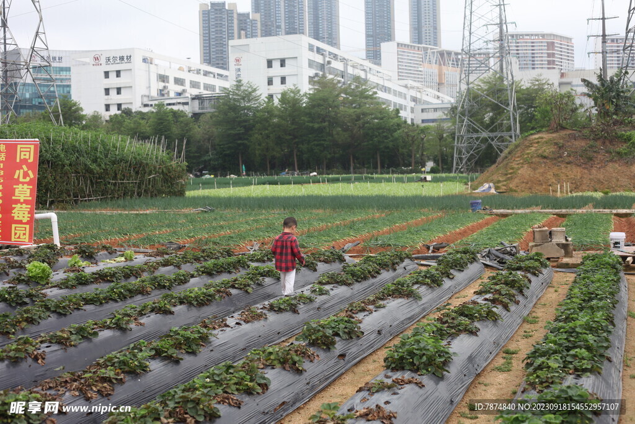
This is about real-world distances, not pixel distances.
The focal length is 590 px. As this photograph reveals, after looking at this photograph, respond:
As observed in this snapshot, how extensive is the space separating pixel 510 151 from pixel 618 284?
29728mm

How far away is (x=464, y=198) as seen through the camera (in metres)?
25.2

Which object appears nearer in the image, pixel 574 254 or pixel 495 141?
pixel 574 254

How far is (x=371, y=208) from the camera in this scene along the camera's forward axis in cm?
2219

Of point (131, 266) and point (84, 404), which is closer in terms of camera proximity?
point (84, 404)

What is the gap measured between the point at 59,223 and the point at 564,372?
16.4 m

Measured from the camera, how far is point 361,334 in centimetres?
611

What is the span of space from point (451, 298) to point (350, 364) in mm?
3379

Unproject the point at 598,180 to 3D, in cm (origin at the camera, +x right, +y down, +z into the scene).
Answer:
(1466, -165, 3097)

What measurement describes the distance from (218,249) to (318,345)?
5.76 meters

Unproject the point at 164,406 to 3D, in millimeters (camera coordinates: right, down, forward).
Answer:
(-1078, 1367, 4172)

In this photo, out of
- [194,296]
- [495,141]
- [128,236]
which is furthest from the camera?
[495,141]

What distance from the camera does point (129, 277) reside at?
29.0ft

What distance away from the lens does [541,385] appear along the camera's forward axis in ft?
14.9

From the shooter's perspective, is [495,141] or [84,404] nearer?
[84,404]

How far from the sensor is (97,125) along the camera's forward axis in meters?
67.2

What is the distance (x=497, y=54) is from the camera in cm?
4362

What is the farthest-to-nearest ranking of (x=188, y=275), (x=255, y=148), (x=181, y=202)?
(x=255, y=148) → (x=181, y=202) → (x=188, y=275)

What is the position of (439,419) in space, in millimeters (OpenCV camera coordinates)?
(937, 1592, 4566)

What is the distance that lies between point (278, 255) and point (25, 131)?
69.2 ft

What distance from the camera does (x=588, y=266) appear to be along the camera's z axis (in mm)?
9070

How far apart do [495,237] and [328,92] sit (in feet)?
169

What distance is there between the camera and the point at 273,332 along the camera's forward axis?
646cm
